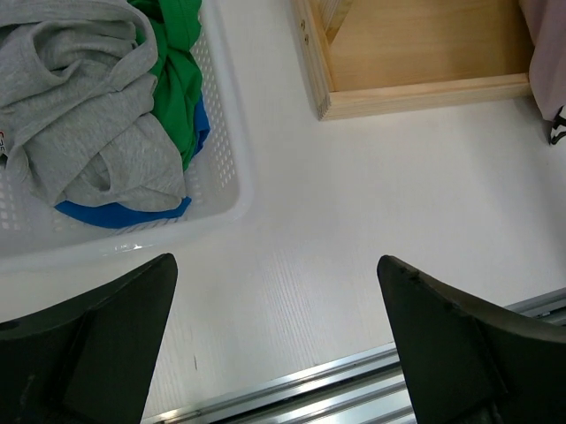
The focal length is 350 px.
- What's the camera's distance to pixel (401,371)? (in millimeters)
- 434 mm.
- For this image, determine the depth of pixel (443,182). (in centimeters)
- 49.7 cm.
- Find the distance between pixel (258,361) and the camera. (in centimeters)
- 40.3 cm.
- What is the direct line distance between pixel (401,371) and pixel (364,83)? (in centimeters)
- 39.5 cm.
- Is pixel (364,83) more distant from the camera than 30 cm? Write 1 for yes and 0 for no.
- 1
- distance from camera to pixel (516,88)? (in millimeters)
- 516 mm.
